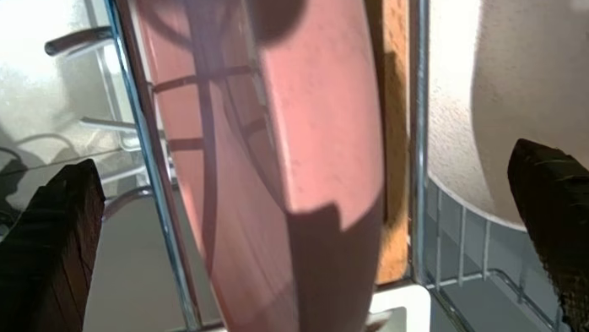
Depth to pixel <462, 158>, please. Approximately 9.2 inches
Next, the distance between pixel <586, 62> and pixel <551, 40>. Approximately 0.6 inches
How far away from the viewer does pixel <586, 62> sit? Approximately 8.0 inches
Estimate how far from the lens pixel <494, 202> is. Approximately 8.8 inches
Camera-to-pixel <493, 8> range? Approximately 8.5 inches
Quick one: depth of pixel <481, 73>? Approximately 9.0 inches
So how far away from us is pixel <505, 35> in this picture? Approximately 8.5 inches
